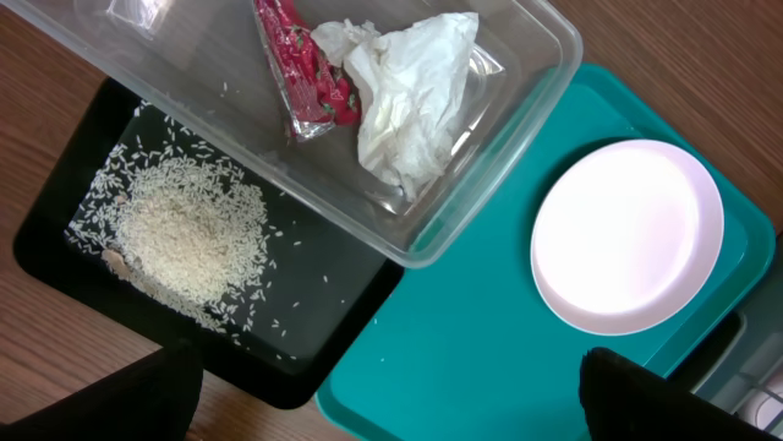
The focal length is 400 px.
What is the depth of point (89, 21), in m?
0.30
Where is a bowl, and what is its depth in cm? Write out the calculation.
Pixel: (629, 221)
Opposite edges: (553, 311), (700, 164)
Size in the image = √((700 − 553)² + (311 − 164)²) = 208 px
True size ≈ 18.9 cm
Distance from the camera = focal length × true size ÷ size in the image = 400 × 18.9 ÷ 208 = 36.3 cm
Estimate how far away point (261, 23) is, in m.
0.29
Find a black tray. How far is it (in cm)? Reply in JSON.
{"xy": [282, 380], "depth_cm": 38.9}
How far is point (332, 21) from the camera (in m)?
0.29
